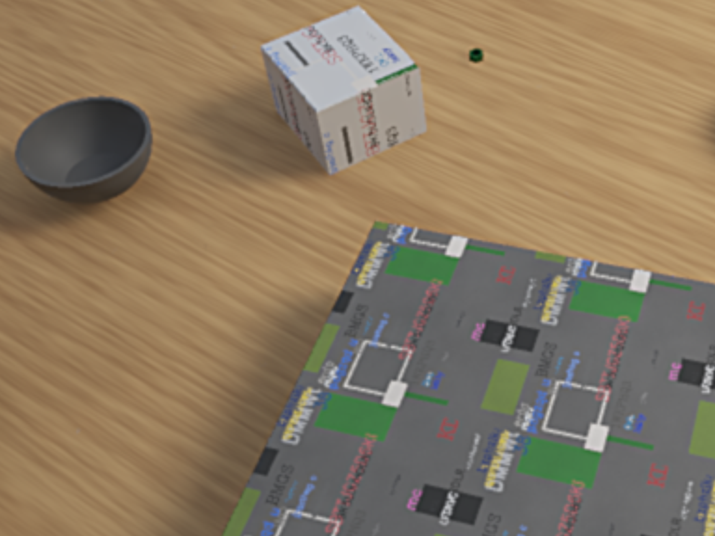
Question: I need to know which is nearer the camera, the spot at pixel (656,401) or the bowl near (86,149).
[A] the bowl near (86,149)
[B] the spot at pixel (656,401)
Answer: B

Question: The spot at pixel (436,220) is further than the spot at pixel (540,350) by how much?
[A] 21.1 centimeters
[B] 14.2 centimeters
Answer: B

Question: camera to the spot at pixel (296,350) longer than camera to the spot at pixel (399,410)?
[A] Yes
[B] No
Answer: A

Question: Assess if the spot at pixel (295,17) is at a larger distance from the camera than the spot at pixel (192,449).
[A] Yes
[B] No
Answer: A

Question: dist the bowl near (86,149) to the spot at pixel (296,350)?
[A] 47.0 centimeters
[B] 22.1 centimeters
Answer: B

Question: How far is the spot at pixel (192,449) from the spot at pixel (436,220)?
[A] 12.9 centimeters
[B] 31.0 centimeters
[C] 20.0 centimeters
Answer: C

